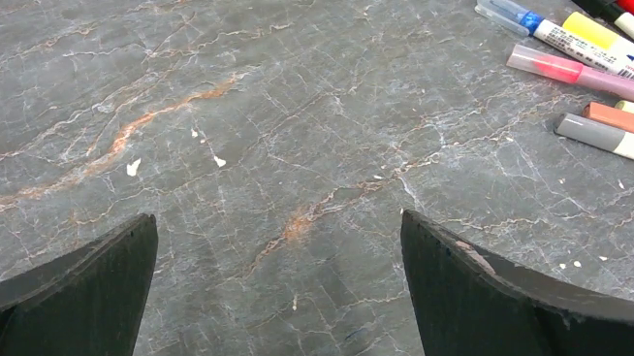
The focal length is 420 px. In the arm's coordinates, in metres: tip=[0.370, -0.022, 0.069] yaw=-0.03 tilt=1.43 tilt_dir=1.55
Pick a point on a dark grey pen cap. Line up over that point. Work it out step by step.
Dark grey pen cap: pixel (575, 127)
Going straight down, the gripper lands at: (285, 273)
Gap right in the picture ≈ 0.159 m
Gap up in the picture ≈ 0.075 m
Picture right, in the arm's axes = (cos(yaw), sin(yaw)) = (cos(-0.03), sin(-0.03)) = (1.000, -0.030)
Picture up, in the arm's axes = (-sin(yaw), cos(yaw)) = (0.030, 1.000)
Move = gap right × picture right + gap up × picture up = 0.159 × (1.000, -0.030) + 0.075 × (0.030, 1.000) = (0.161, 0.070) m
New position = tip + move = (0.370, -0.022) + (0.161, 0.070) = (0.531, 0.048) m
Distance to move = √(0.161² + 0.070²) = 0.176 m
Lined up already (within 0.02 m)? 0.176 ≥ 0.02, so no
